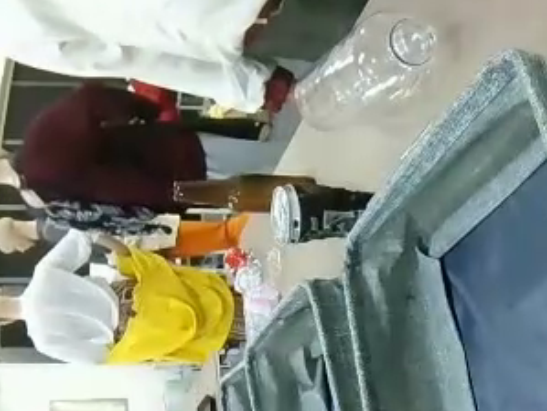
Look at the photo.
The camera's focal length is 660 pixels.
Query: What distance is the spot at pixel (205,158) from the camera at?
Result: 236.3 centimetres.
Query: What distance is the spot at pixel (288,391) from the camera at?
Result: 84.6 centimetres.
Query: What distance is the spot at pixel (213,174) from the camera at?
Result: 237.5 centimetres.
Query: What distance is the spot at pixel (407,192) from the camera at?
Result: 49.3 centimetres.
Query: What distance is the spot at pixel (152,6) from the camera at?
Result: 79.1 centimetres.
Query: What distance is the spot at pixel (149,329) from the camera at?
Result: 260.9 centimetres.
